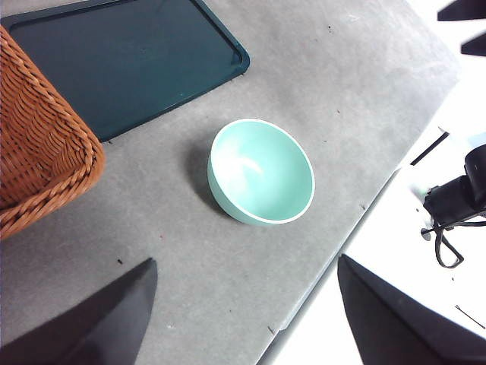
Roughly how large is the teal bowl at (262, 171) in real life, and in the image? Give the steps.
True span: about 12.1 cm
Opposite edges: (206, 171), (314, 171)
Span in the image = 314 - 206 = 108 px
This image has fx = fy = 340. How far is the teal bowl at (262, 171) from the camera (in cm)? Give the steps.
Distance from the camera = focal length * true span / span in the image = 340 * 12.1 / 108 = 38.1 cm
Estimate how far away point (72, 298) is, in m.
0.280
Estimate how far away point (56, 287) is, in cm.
27.8
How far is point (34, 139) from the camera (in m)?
0.297
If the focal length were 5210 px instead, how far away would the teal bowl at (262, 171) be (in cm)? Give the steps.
Distance from the camera = focal length * true span / span in the image = 5210 * 12.1 / 108 = 583.7 cm
